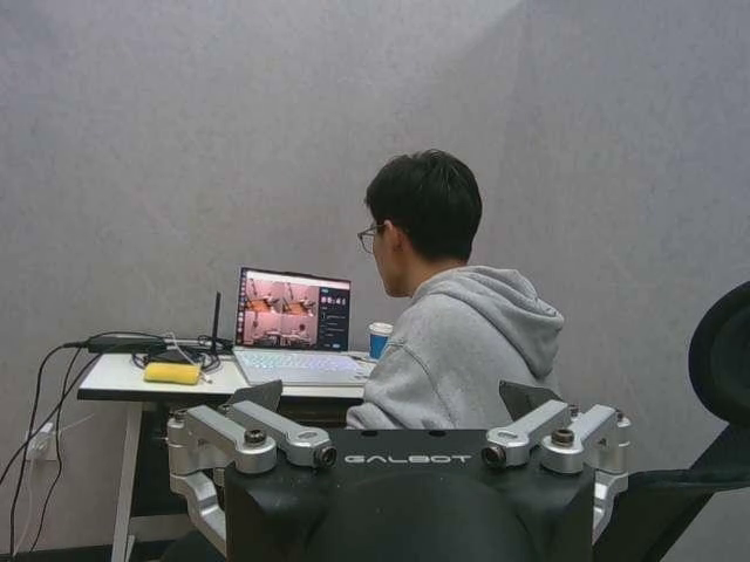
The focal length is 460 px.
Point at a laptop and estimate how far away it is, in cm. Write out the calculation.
Location: (292, 310)
Edge pixels: (235, 324), (348, 329)
Apparent size = √((348 − 235)² + (329 − 324)²) = 113 px
Actual size ≈ 34.1 cm
Depth = focal length × actual size / apparent size = 460 × 34.1 / 113 = 138.8 cm
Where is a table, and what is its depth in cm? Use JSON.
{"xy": [129, 377], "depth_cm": 99.6}
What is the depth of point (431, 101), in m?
1.652
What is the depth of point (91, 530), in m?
1.397
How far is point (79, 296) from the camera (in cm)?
132.9
